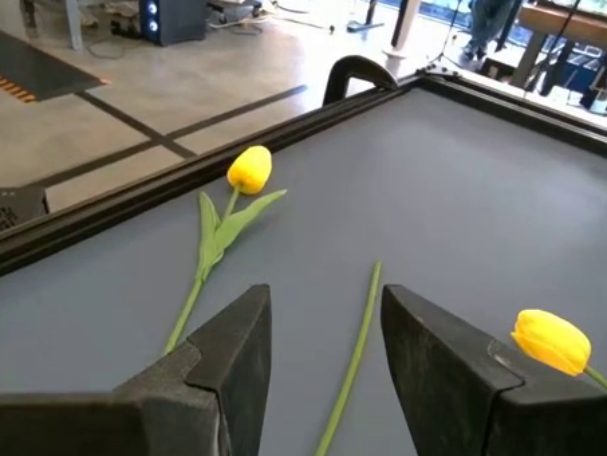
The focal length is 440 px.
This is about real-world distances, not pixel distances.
[INFO] distance from the spot at pixel (382, 50) to the spot at pixel (36, 329): 390.0 centimeters.
[INFO] the spot at pixel (117, 333) depth from viewpoint: 25.6 centimeters.
[INFO] bare green stem pixel: (357, 356)
